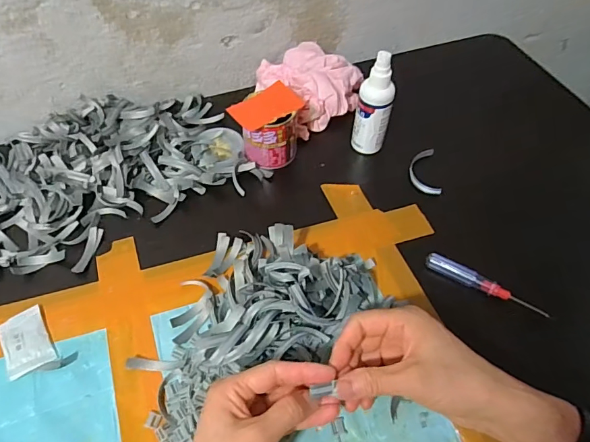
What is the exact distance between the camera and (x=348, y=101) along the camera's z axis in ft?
1.902

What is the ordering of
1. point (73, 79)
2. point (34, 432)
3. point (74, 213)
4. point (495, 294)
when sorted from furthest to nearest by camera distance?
1. point (73, 79)
2. point (74, 213)
3. point (495, 294)
4. point (34, 432)

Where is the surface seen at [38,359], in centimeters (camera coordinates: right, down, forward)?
(-23.2, 12.6, 38.6)

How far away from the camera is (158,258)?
1.527 feet

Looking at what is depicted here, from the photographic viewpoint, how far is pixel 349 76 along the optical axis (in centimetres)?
58.2

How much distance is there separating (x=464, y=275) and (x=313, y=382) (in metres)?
0.205

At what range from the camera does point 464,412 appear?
1.032ft

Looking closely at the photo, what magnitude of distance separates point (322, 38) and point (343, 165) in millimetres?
188

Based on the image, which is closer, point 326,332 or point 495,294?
point 326,332

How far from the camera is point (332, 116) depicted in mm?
581

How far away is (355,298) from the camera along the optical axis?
40.9 cm

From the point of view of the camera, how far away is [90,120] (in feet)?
1.724

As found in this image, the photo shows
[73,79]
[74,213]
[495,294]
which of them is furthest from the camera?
[73,79]

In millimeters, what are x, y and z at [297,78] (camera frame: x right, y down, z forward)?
(2, -182, 561)

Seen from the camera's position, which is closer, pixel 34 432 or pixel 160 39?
pixel 34 432

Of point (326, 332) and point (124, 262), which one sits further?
point (124, 262)

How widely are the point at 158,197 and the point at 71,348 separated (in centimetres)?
18.7

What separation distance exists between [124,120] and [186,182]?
4.76 inches

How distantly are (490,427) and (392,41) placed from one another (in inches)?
21.67

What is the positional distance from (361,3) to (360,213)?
30.7cm

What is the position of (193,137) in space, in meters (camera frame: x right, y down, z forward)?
(-0.128, -0.104, 0.544)

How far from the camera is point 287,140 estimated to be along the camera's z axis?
512mm

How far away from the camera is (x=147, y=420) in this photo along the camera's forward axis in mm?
363
